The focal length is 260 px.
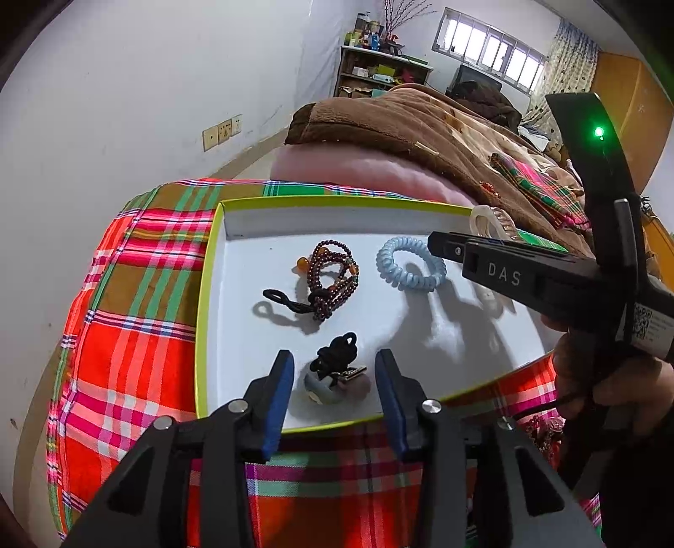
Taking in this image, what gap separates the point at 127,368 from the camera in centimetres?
11.3

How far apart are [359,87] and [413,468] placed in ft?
7.753

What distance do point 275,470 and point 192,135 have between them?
102.5 centimetres

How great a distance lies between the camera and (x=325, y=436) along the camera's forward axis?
0.118 m

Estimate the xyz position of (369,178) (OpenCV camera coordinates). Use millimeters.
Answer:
(53, -162, 348)

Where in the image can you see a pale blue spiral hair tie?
[411,264]

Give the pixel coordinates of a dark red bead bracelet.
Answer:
[333, 274]

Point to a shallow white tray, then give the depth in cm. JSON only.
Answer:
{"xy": [213, 270], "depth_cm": 14.3}

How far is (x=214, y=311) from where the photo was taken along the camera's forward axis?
0.139m

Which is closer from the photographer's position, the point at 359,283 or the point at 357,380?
the point at 357,380

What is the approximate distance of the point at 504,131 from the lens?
1125 millimetres

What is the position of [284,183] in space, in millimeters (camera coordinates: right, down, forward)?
(-47, -104, 235)

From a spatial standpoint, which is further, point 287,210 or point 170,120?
point 170,120

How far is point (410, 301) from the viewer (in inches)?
7.00

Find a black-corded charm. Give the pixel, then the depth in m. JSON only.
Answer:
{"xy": [335, 371], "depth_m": 0.125}

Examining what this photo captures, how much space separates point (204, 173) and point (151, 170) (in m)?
0.290

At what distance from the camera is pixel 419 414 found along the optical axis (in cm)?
7.4

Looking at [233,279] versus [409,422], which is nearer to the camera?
[409,422]

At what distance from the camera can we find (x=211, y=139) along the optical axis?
0.827 metres

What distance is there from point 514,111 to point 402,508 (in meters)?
2.582

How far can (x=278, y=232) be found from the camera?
0.644ft
